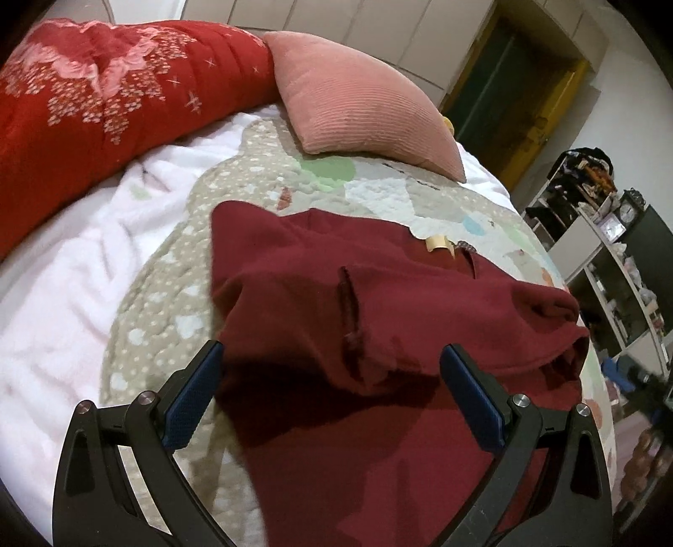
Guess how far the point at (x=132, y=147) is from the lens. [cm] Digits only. 19.4
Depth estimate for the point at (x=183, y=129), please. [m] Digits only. 0.262
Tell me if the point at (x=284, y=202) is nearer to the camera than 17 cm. No
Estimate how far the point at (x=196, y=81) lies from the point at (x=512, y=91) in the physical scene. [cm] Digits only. 301.3
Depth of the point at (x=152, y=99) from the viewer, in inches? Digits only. 7.2
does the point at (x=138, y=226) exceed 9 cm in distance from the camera Yes
